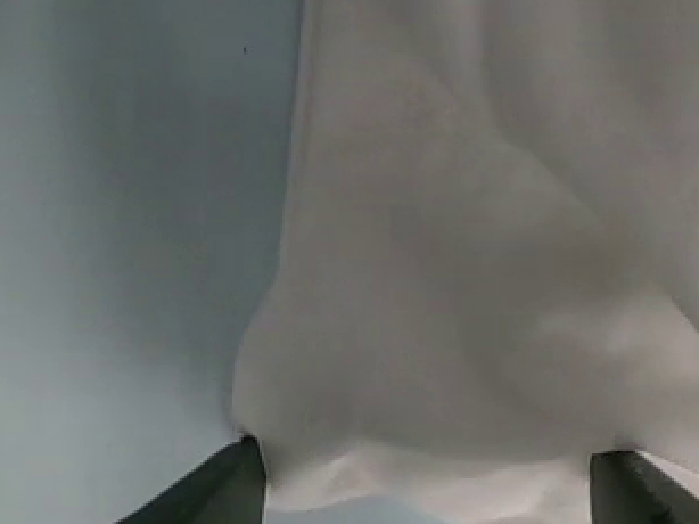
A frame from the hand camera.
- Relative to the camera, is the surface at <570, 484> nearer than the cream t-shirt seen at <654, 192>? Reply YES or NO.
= NO
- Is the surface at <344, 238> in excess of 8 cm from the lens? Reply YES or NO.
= YES
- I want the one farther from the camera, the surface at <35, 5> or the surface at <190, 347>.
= surface at <190, 347>
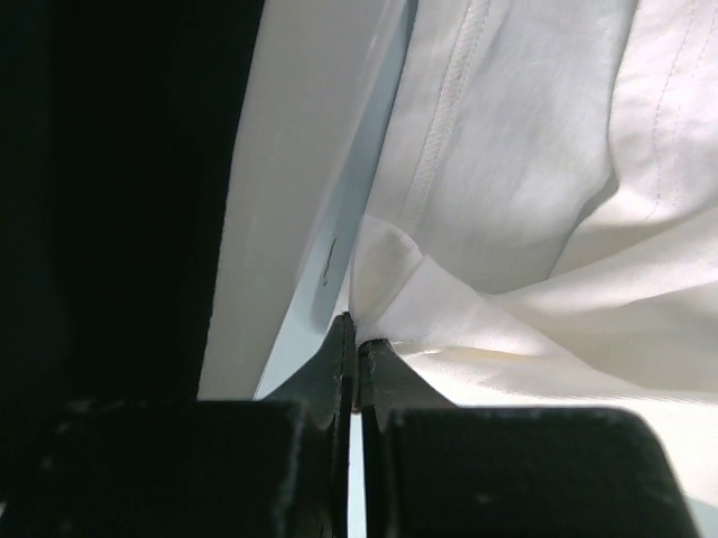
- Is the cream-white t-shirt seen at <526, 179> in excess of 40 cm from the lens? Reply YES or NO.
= NO
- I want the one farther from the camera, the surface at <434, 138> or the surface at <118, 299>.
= surface at <118, 299>
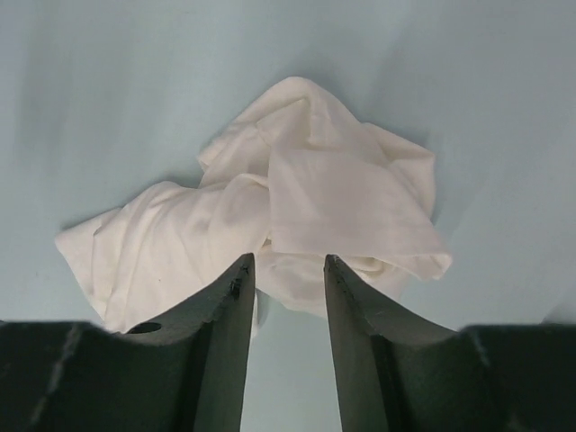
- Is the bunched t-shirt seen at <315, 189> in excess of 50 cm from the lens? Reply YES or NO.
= NO
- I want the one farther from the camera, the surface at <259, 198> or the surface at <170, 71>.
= surface at <170, 71>
